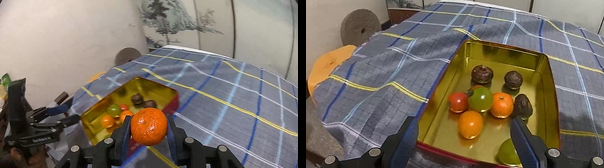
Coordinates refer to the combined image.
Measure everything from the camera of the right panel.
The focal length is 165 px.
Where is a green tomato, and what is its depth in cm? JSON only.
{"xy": [480, 99], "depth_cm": 22.1}
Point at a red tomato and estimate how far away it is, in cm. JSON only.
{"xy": [458, 102], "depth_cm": 23.9}
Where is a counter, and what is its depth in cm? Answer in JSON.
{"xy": [388, 65], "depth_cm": 33.2}
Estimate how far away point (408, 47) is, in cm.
34.9
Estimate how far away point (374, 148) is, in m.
0.072
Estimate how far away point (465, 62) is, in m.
0.351
